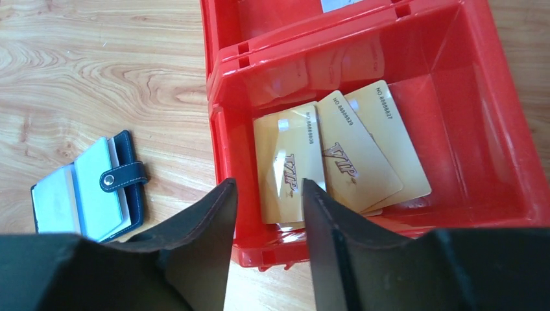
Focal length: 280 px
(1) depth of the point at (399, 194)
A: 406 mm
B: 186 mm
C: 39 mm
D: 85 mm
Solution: B
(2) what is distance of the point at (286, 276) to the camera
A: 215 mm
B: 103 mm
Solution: A
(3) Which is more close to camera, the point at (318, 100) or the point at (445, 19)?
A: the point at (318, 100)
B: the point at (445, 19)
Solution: B
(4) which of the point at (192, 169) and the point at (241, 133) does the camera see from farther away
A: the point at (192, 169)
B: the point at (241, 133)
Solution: A
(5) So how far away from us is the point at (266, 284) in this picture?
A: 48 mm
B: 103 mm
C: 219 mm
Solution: C
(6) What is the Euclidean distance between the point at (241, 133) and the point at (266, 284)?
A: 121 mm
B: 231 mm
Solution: A
